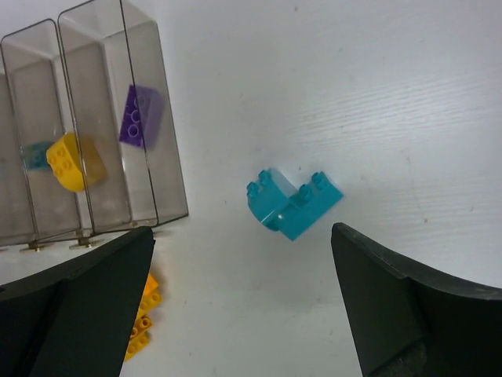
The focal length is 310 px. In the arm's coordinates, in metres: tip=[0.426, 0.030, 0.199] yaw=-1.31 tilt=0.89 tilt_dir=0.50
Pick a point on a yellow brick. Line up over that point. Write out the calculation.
Yellow brick: at (63, 160)
Going straight down, the gripper lands at: (289, 209)
Error right in the picture ≈ -0.251 m
Error up in the picture ≈ 0.052 m
Picture right, in the arm's axes = (cos(yaw), sin(yaw)) = (cos(-1.31), sin(-1.31)) = (0.258, -0.966)
Picture up, in the arm's axes = (-sin(yaw), cos(yaw)) = (0.966, 0.258)
Move = error right × picture right + error up × picture up = -0.251 × (0.258, -0.966) + 0.052 × (0.966, 0.258) = (-0.015, 0.256) m
Target = tip + move = (0.426, 0.030) + (-0.015, 0.256) = (0.411, 0.286) m
Distance to move = √((-0.015)² + 0.256²) = 0.256 m
Lined up already (within 0.02 m)? 0.256 ≥ 0.02, so no
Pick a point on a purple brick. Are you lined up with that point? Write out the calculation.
Purple brick: at (142, 119)
Going straight down, the gripper lands at: (289, 209)
Error right in the picture ≈ -0.157 m
Error up in the picture ≈ 0.093 m
Picture right, in the arm's axes = (cos(yaw), sin(yaw)) = (cos(-1.31), sin(-1.31)) = (0.258, -0.966)
Picture up, in the arm's axes = (-sin(yaw), cos(yaw)) = (0.966, 0.258)
Move = error right × picture right + error up × picture up = -0.157 × (0.258, -0.966) + 0.093 × (0.966, 0.258) = (0.049, 0.176) m
Target = tip + move = (0.426, 0.030) + (0.049, 0.176) = (0.475, 0.206) m
Distance to move = √(0.049² + 0.176²) = 0.183 m
Lined up (within 0.02 m)? 0.183 ≥ 0.02, so no
